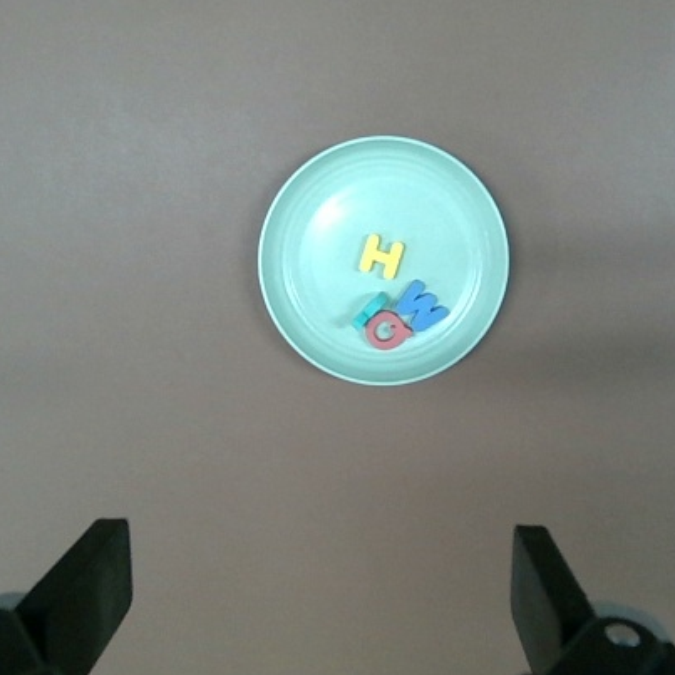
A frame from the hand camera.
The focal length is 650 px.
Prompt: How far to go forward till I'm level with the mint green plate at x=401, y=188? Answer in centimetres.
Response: 37.6 cm

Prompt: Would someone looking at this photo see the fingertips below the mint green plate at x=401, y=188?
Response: Yes

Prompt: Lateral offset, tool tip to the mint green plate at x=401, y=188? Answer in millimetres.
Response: Right: 40 mm

